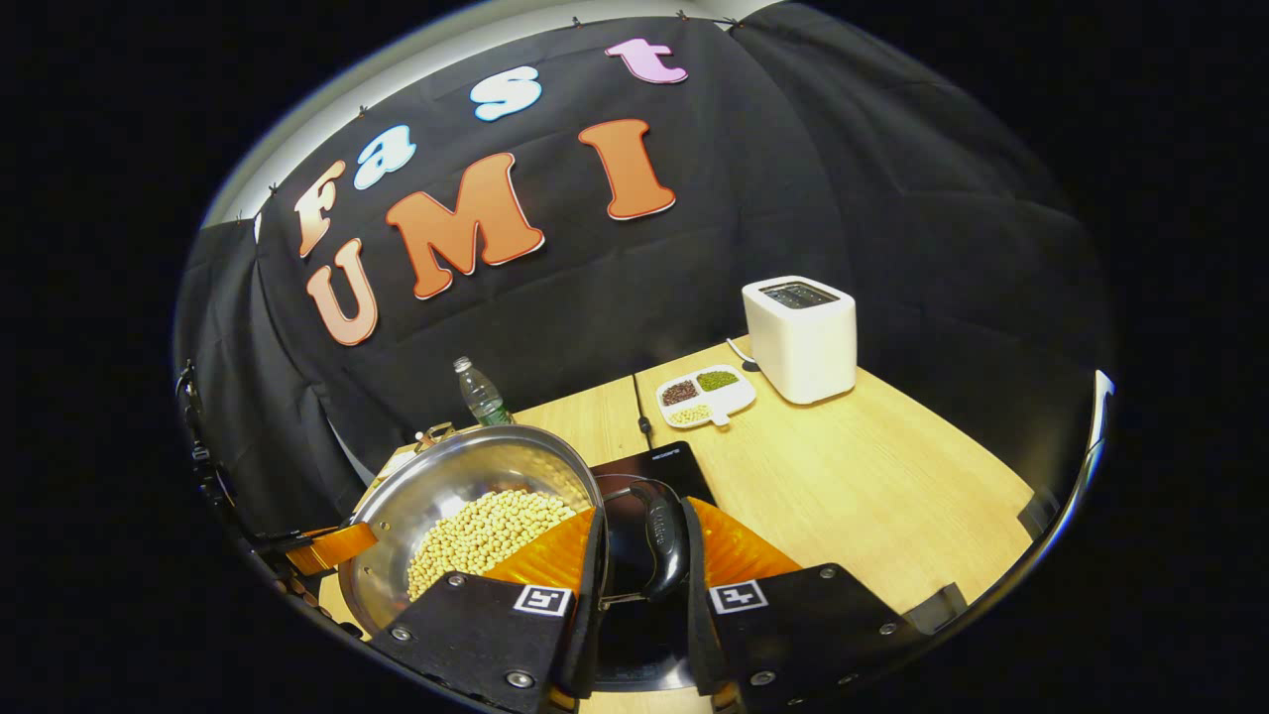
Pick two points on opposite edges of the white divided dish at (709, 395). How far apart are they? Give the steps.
Actual size ≈ 16.8 cm
Edges: (662, 415), (750, 384)
Apparent size = √((750 − 662)² + (415 − 384)²) = 93 px
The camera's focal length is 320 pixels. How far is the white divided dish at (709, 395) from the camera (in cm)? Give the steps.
Depth = focal length × actual size / apparent size = 320 × 16.8 / 93 = 57.8 cm
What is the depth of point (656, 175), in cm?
62.9
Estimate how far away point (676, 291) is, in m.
0.765
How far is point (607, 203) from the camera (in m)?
0.651
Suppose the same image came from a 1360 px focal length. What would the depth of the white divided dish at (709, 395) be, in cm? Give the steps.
Depth = focal length × actual size / apparent size = 1360 × 16.8 / 93 = 245.7 cm
